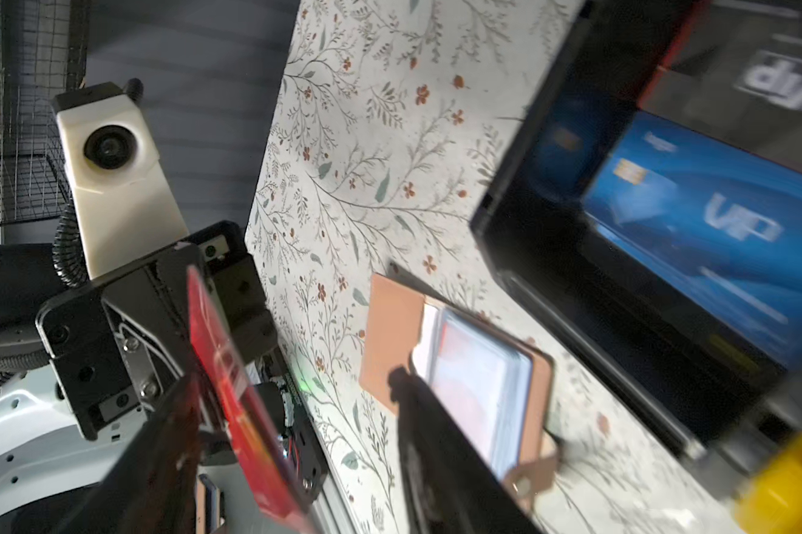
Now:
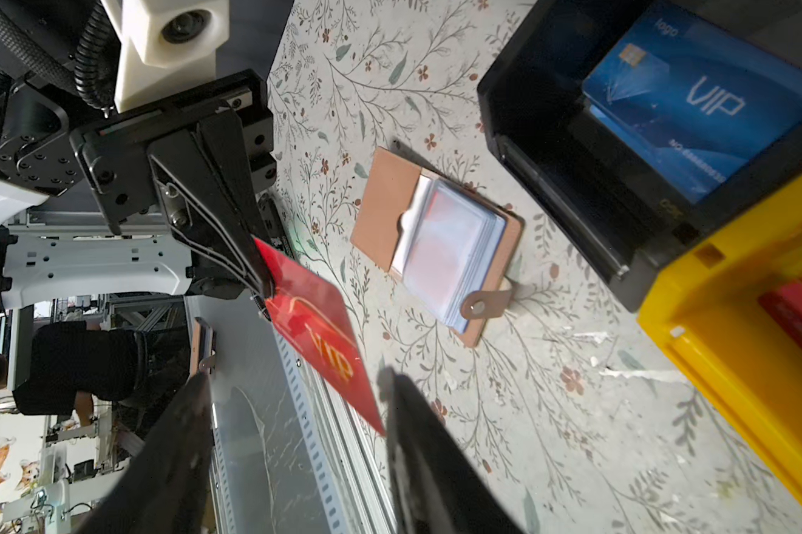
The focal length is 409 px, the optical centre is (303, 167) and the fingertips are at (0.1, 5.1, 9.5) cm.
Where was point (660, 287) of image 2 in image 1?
[760, 501]
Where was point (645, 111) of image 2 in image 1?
[663, 234]
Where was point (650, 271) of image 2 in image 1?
[739, 476]
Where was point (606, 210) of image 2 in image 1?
[649, 356]
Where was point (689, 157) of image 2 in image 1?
[729, 288]
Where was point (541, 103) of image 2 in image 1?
[542, 229]
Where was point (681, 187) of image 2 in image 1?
[729, 322]
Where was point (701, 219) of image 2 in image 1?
[791, 408]
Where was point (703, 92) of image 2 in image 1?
[724, 213]
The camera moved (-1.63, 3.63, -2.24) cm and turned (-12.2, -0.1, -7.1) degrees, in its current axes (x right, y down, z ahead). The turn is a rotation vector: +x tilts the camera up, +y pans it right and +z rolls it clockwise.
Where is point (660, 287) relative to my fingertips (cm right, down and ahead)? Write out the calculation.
Same point in image 1: (760, 501)
Lens distortion: small
With the camera's turn undone = (760, 501) rotated by (12.2, 0.1, 7.1) degrees = (663, 420)
Disparity in y = 420 - 287 = 133 px
Pixels from centre = 420 - 167 = 253 px
Depth = (focal length * move down - pixels from centre * move ahead) / disparity = (409 * 3.63 - 253 * (-2.24)) / 133 = (1484.67 - (-566.72)) / 133 = 2051.39 / 133 = 15.4 cm
Right of the camera: about 13.5 cm
Down from the camera: about 4.2 cm
From the fingertips = (right, down, depth) - fingertips = (13.5, 4.2, 15.4) - (0.1, 5.1, 9.5) = (13.4, -0.9, 5.9) cm
Between the fingers? no
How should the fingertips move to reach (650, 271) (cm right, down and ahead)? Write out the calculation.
Same point in image 1: (739, 476)
Lens distortion: small
With the camera's turn undone = (739, 476) rotated by (12.2, 0.1, 7.1) degrees = (652, 399)
Disparity in y = 399 - 271 = 128 px
Pixels from centre = 399 - 167 = 232 px
Depth = (focal length * move down - pixels from centre * move ahead) / disparity = (409 * 3.63 - 232 * (-2.24)) / 128 = (1484.67 - (-519.68)) / 128 = 2004.35 / 128 = 15.7 cm
Right of the camera: about 13.4 cm
Down from the camera: about 3.7 cm
From the fingertips = (right, down, depth) - fingertips = (13.4, 3.7, 15.7) - (0.1, 5.1, 9.5) = (13.3, -1.4, 6.2) cm
Between the fingers? no
